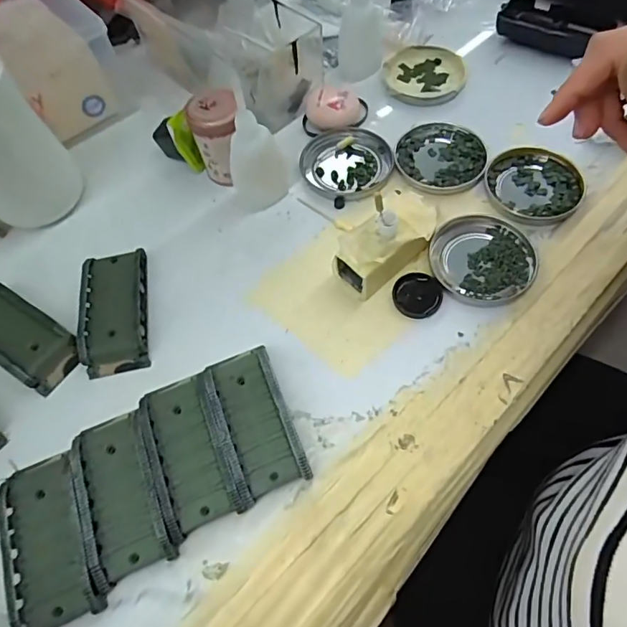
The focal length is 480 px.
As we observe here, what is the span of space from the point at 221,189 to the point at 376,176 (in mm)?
135

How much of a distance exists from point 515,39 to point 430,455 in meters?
0.433

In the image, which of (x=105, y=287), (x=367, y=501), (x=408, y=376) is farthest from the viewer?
(x=105, y=287)

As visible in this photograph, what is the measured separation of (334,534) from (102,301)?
231mm

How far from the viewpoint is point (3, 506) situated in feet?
0.963

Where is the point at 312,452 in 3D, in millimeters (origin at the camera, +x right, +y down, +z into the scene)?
(0, 88, 303)

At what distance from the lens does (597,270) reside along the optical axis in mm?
345

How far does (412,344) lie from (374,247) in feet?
0.241

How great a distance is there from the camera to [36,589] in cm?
27.4

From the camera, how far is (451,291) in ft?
1.133

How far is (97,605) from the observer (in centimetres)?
26.9

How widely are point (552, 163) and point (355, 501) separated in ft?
1.052

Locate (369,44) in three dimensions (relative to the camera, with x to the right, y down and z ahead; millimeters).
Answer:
(56, -264, 467)

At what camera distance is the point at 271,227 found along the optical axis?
39.7cm

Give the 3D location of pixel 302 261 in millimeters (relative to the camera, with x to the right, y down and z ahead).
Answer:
(-7, -40, 374)

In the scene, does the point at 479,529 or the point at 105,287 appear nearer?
the point at 105,287

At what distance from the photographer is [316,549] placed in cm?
27.0

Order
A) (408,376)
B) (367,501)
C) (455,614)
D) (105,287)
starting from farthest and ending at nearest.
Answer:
(455,614) > (105,287) > (408,376) > (367,501)

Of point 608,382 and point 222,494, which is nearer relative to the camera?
point 222,494

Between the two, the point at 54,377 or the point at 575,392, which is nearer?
the point at 54,377

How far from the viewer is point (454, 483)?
0.943 feet

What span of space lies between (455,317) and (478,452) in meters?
0.095

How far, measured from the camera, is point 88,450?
0.306 m
